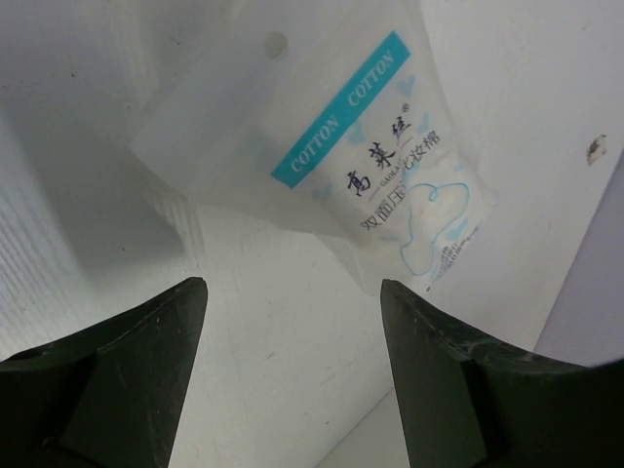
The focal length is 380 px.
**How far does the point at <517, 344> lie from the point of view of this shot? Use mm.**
453 millimetres

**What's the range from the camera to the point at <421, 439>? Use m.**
0.086 metres

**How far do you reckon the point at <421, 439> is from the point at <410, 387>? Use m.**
0.012 metres

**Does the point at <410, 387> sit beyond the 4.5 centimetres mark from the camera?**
yes

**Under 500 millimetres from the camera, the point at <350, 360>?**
yes

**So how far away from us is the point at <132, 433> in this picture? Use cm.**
8.3 centimetres

